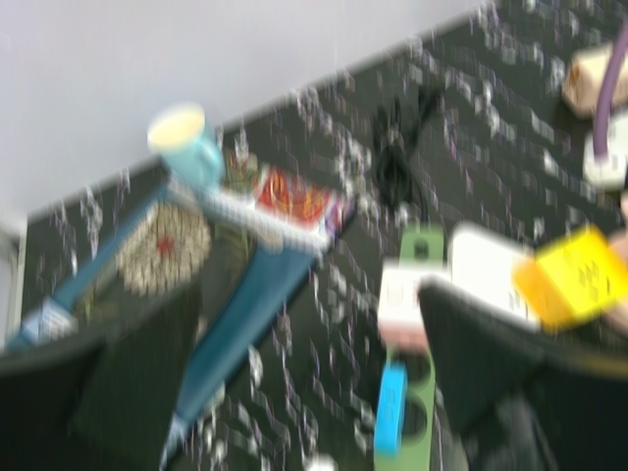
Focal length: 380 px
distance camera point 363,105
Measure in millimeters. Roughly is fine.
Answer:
608 millimetres.
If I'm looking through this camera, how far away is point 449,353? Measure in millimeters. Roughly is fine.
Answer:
118 millimetres.
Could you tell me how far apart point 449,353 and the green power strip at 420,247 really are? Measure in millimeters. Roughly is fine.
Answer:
308 millimetres.
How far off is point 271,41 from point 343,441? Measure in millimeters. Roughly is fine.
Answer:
545 millimetres.
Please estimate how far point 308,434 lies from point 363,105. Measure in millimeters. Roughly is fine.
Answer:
475 millimetres.
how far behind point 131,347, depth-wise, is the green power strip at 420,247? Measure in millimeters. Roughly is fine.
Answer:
323 millimetres.
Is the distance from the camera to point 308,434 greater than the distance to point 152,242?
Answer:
Nope.
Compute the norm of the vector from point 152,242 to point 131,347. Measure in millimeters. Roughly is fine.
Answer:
471 millimetres.
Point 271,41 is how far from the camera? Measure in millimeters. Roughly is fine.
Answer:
578 millimetres.
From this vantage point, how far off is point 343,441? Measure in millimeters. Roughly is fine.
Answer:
357 millimetres.
